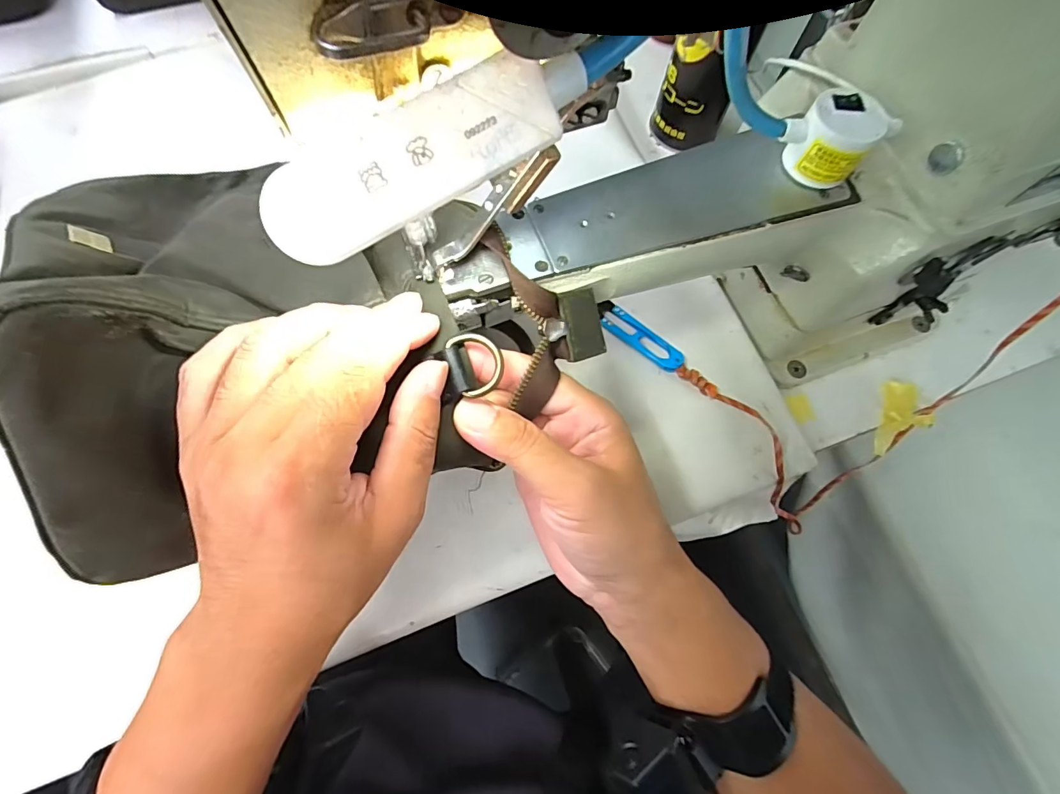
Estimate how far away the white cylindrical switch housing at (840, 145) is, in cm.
24.3
